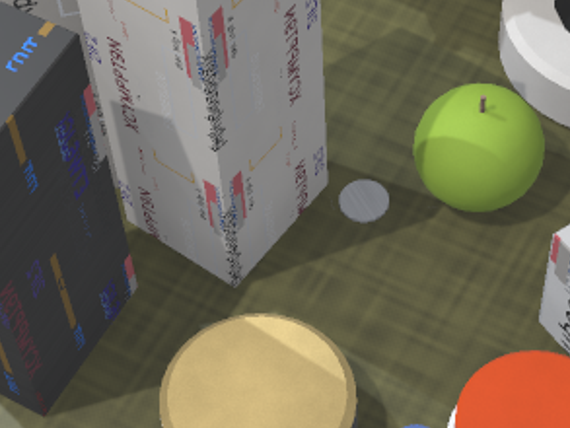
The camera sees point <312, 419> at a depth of sixty-nine centimetres.
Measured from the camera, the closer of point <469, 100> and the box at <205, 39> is the box at <205, 39>.
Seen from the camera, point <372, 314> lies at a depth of seventy-five centimetres.
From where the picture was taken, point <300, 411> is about sixty-nine centimetres away.
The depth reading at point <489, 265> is seventy-seven centimetres.
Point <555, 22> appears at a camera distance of eighty centimetres.
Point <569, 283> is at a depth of seventy centimetres.
